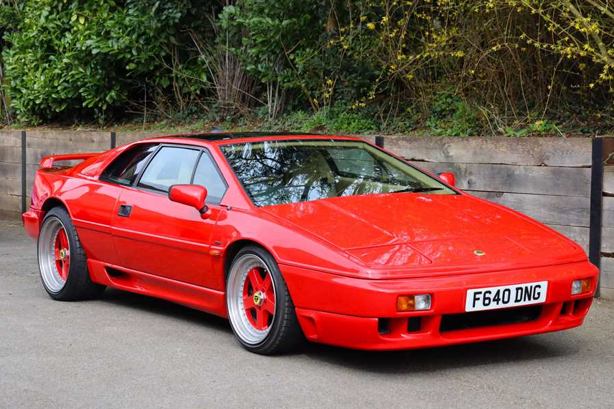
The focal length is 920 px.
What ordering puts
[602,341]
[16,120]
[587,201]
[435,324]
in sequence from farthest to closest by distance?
[16,120] → [587,201] → [602,341] → [435,324]

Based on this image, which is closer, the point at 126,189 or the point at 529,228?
the point at 529,228

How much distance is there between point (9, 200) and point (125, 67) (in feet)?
8.38

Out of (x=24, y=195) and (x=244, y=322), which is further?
(x=24, y=195)

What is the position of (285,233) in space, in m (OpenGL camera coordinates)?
(-0.12, -0.16, -5.13)

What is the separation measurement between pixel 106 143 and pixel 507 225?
7.75m

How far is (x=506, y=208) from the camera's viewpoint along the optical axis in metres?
5.93

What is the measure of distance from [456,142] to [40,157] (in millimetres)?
6984

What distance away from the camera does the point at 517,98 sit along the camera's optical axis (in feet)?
29.7

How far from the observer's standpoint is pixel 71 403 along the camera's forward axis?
14.5ft

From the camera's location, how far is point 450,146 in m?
8.21

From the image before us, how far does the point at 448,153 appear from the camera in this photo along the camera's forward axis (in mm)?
8233

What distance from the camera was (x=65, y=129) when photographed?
14465mm

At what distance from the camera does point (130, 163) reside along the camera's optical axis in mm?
6860

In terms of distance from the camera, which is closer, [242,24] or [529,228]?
[529,228]

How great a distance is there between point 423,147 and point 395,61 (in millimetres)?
1729

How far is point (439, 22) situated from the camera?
9.77 metres

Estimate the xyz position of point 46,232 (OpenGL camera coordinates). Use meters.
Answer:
(-2.09, -0.22, -7.40)

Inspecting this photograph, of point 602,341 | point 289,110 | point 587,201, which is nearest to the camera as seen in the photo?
point 602,341

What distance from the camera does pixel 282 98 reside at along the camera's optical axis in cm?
1165

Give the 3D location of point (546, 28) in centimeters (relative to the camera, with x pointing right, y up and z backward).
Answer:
(220, 161, -841)

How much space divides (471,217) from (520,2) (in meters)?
3.48

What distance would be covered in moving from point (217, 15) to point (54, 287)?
6.74 metres
